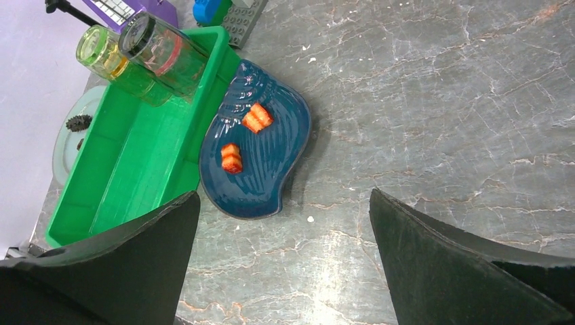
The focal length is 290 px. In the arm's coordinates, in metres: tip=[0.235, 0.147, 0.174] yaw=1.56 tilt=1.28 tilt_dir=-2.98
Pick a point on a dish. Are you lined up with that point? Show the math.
Dish: pixel (244, 193)
Where the gripper would land if lowered straight down: (367, 230)
Error right in the picture ≈ -0.136 m
Error up in the picture ≈ 0.050 m
Picture right, in the arm's axes = (cos(yaw), sin(yaw)) = (cos(1.56), sin(1.56)) = (0.011, 1.000)
Picture up, in the arm's axes = (-sin(yaw), cos(yaw)) = (-1.000, 0.011)
Move = error right × picture right + error up × picture up = -0.136 × (0.011, 1.000) + 0.050 × (-1.000, 0.011) = (-0.051, -0.135) m
New position = tip + move = (0.235, 0.147) + (-0.051, -0.135) = (0.184, 0.012) m
Distance to move = √((-0.051)² + (-0.135)²) = 0.144 m
Lined up (within 0.02 m)? 0.144 ≥ 0.02, so no
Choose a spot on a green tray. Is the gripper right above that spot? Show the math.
Green tray: pixel (134, 169)
Where the gripper would land if lowered straight down: (367, 230)
Error right in the picture ≈ -0.384 m
Error up in the picture ≈ 0.125 m
Picture right, in the arm's axes = (cos(yaw), sin(yaw)) = (cos(1.56), sin(1.56)) = (0.011, 1.000)
Picture up, in the arm's axes = (-sin(yaw), cos(yaw)) = (-1.000, 0.011)
Move = error right × picture right + error up × picture up = -0.384 × (0.011, 1.000) + 0.125 × (-1.000, 0.011) = (-0.129, -0.383) m
New position = tip + move = (0.235, 0.147) + (-0.129, -0.383) = (0.106, -0.236) m
Distance to move = √((-0.129)² + (-0.383)²) = 0.404 m
Lined up (within 0.02 m)? 0.404 ≥ 0.02, so no
